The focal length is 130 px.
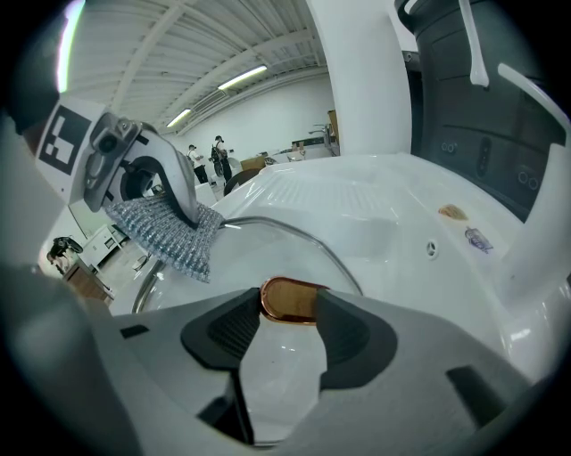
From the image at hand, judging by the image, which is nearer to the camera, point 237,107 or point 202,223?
point 202,223

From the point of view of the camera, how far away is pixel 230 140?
384.1cm

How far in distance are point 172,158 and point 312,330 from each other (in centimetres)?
28.4

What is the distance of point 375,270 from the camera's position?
0.713 feet

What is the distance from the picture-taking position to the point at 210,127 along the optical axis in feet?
11.952

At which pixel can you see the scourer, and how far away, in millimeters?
(166, 232), 82 millimeters

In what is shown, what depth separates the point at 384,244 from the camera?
0.222 m

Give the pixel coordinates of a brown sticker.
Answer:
(452, 212)

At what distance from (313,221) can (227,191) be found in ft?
4.235

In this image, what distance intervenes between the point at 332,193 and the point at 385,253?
176 mm

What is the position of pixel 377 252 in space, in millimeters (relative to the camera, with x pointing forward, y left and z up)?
(229, -168, -59)

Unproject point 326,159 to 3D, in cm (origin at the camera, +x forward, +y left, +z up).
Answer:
(39.8, -11.6, 19.7)

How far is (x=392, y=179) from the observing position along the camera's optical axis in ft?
0.905

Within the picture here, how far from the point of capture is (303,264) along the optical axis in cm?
24.7

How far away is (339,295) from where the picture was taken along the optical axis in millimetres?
87

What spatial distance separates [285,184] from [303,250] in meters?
0.188

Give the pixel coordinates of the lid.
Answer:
[267,240]

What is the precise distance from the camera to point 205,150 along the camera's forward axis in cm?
419.3

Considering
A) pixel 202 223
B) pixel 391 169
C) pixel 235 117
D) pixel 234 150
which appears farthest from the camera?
pixel 234 150

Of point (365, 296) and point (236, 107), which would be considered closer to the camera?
point (365, 296)
